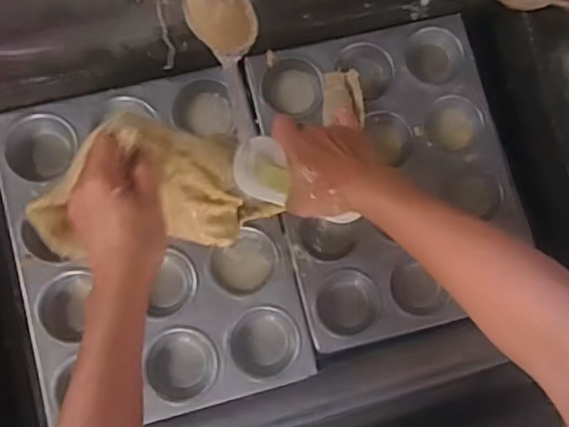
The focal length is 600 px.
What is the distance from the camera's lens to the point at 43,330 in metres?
0.607

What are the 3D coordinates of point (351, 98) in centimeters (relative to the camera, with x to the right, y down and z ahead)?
(7.1, -11.6, 61.5)

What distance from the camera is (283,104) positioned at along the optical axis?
25.52 inches

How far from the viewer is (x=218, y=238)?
584 mm

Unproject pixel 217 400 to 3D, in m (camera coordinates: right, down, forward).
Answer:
(-0.064, 0.187, 0.600)

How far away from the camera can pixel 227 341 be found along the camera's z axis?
0.605m

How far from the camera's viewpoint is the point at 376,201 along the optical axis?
47.6 cm

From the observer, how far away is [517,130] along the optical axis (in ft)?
2.223

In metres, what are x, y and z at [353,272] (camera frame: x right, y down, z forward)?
(0.074, 0.062, 0.615)

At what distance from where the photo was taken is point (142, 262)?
42.8 cm

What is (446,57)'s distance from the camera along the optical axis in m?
0.655

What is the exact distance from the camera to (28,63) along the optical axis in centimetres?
62.4
